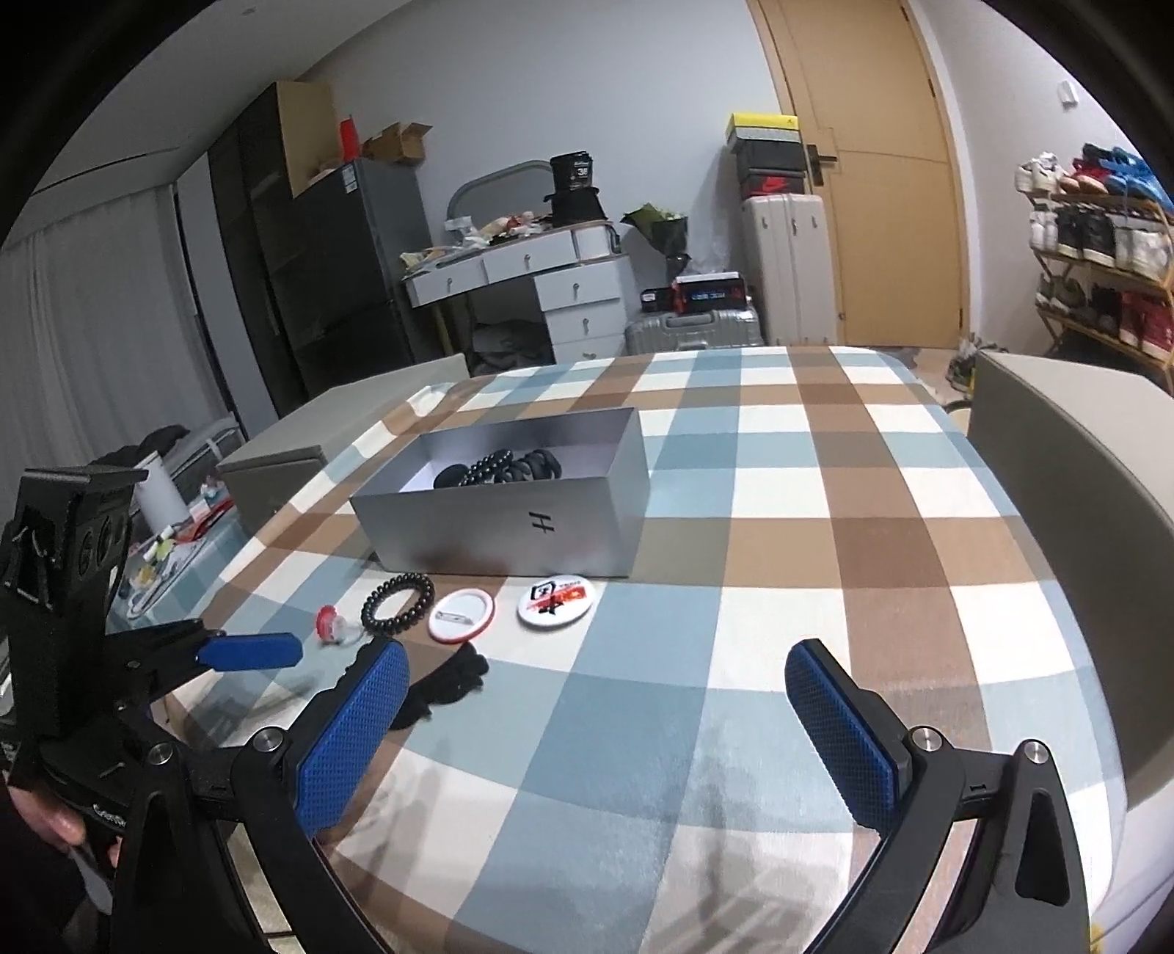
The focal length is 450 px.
<question>Tell me how far into the scene the round white badge seen at <556, 601> sits, measured from the camera. A rough figure will do.</question>
<answer>9 inches</answer>
<question>width check, the round white badge seen at <556, 601> vs 0.9 inches: is it wider</question>
<answer>yes</answer>
